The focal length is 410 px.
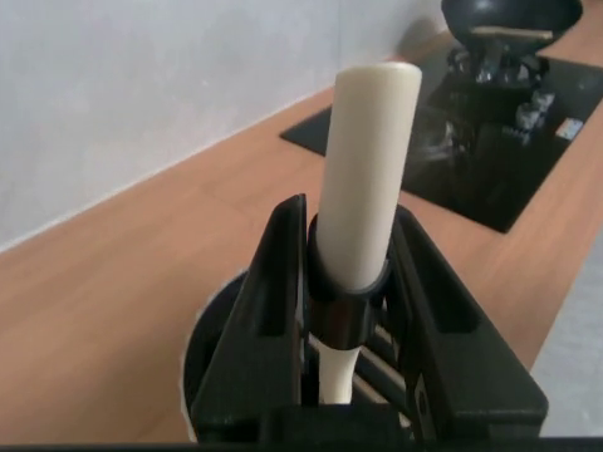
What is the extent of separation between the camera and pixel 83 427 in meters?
0.354

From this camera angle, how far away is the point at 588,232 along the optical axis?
49.4 centimetres

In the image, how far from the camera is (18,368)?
400 mm

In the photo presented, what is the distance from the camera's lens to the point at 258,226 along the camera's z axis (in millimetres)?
562

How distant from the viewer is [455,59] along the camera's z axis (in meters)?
0.800

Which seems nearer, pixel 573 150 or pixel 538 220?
pixel 538 220

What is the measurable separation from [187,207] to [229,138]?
18.9 cm

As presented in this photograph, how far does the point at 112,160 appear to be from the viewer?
623mm

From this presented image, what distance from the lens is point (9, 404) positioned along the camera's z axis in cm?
37.2

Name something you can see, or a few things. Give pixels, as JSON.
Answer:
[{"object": "black glass hob", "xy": [478, 138]}, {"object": "cream rounded utensil handle", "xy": [364, 176]}]

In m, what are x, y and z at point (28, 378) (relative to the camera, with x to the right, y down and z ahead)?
(-0.263, 0.147, 0.392)

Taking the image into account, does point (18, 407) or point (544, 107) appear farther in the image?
point (544, 107)

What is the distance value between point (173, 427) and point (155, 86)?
486 mm

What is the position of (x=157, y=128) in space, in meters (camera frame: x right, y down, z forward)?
(-0.230, -0.157, 0.661)

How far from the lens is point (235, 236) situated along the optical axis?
1.805ft

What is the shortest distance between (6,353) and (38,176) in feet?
0.801

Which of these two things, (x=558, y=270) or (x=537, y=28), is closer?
(x=558, y=270)

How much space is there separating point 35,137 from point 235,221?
10.80 inches
